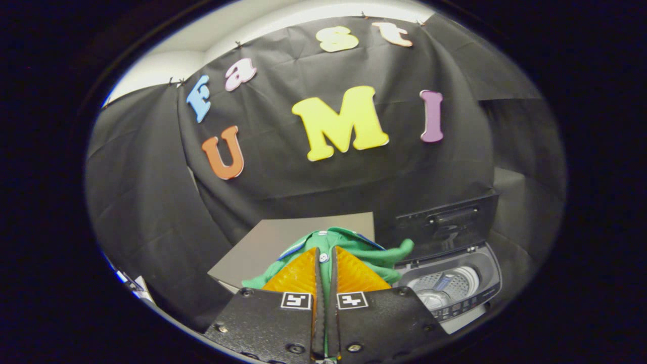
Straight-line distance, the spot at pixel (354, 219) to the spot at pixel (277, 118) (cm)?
54.2
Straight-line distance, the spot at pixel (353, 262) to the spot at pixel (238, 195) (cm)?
83.8
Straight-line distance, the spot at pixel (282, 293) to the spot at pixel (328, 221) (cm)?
38.0
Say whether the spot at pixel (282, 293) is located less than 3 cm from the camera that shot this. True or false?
False.
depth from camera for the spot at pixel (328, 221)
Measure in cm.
43.9
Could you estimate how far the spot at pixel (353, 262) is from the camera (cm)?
11.0
